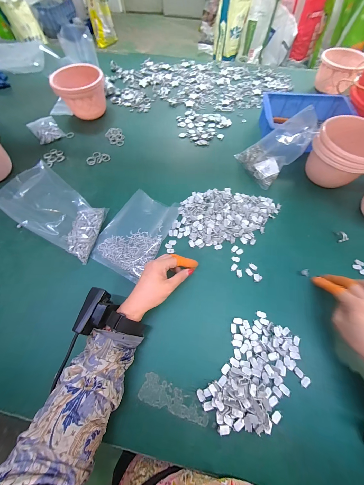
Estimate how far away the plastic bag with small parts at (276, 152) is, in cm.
45.1
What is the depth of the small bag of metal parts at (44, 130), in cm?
55.9
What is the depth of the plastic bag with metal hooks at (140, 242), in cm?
40.7
